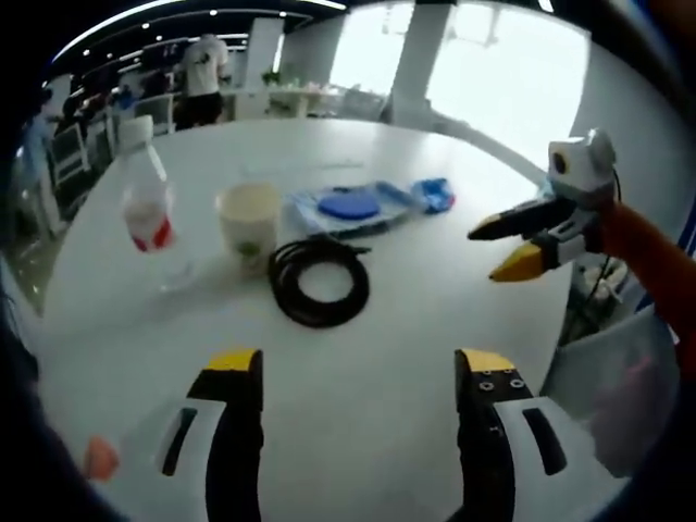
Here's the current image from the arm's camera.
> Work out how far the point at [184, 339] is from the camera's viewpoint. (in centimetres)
16
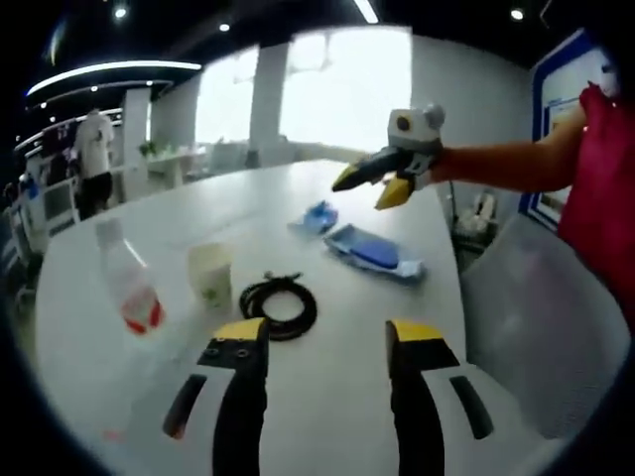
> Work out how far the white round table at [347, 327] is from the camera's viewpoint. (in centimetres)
26
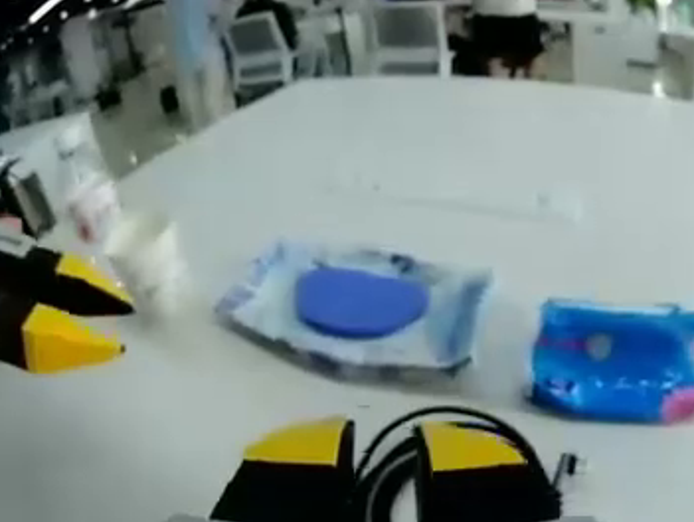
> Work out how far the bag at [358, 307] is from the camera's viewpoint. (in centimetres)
32
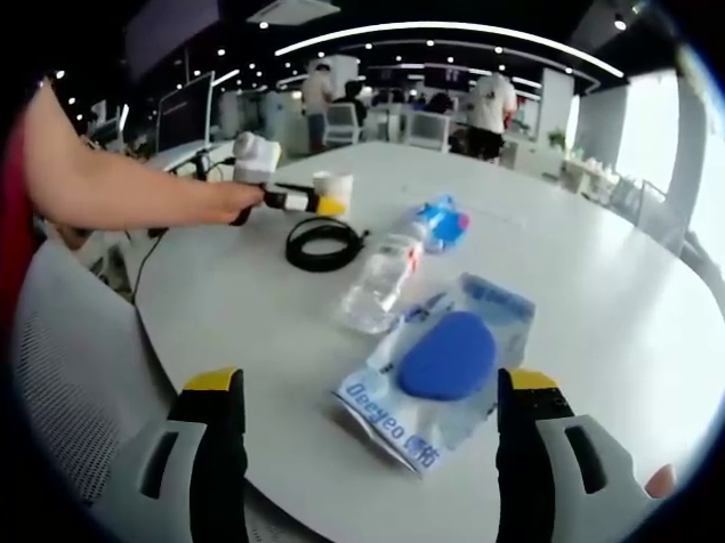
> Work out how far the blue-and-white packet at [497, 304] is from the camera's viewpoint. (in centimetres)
24
